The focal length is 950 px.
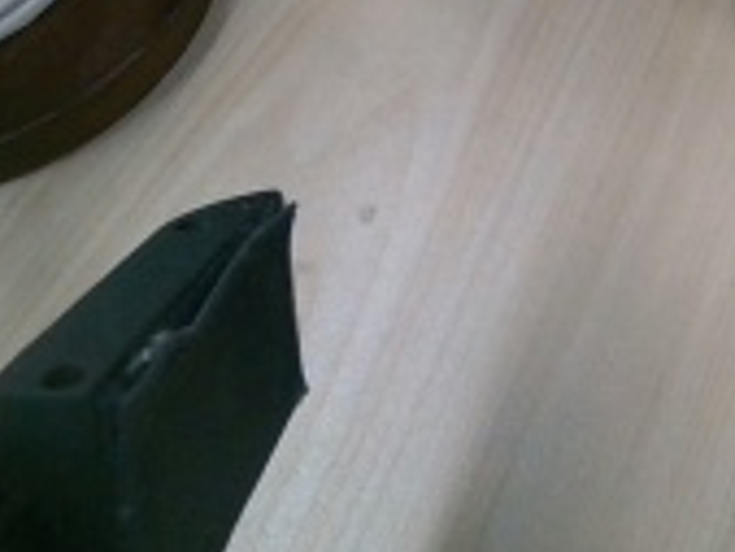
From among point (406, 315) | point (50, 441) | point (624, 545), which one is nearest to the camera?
point (50, 441)

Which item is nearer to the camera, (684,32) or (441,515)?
(441,515)

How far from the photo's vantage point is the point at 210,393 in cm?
8.2

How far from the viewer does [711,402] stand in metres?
0.156

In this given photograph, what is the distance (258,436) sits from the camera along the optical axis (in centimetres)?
9.2

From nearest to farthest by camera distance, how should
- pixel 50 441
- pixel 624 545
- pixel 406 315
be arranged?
pixel 50 441 < pixel 624 545 < pixel 406 315

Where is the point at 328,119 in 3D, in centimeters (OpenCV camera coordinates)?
(-0.7, -3.1, 18.9)

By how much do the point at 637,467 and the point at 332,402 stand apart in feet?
0.171

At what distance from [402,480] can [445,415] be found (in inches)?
0.49

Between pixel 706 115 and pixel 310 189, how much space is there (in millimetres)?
79

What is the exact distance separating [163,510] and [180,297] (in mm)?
16

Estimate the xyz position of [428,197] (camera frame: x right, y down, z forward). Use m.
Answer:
(0.012, -0.015, 0.179)

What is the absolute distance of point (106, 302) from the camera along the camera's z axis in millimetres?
80

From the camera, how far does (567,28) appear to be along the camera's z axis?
19.0cm

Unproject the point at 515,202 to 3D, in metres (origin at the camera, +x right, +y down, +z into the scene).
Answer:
(0.028, -0.014, 0.176)

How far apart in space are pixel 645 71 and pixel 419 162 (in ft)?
0.165

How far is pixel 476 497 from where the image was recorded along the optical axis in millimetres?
156

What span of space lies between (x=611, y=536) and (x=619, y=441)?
0.60 inches

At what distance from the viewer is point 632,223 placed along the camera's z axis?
0.561 ft

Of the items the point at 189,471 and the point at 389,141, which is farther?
the point at 389,141

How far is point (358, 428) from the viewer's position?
6.44 inches

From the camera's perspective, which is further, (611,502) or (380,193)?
(380,193)

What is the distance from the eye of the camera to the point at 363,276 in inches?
6.86
